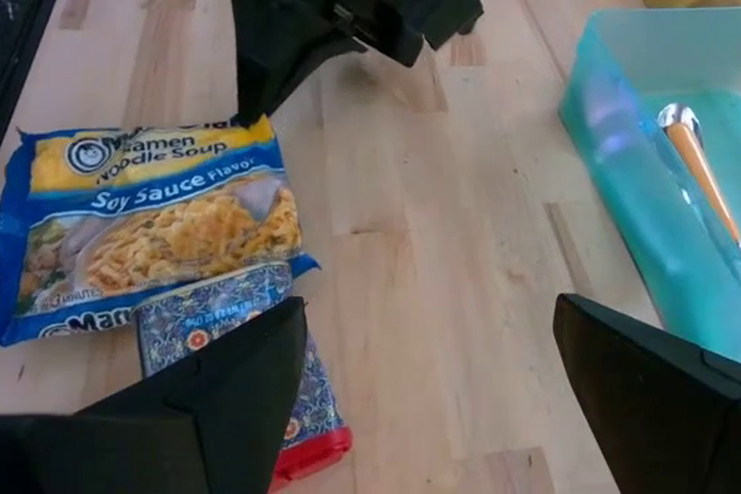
Please report the distance between the fingertips and the orange-yellow handle. Give it in m. A rough figure will do.
Answer:
The distance separating the orange-yellow handle from the fingertips is 0.27 metres.
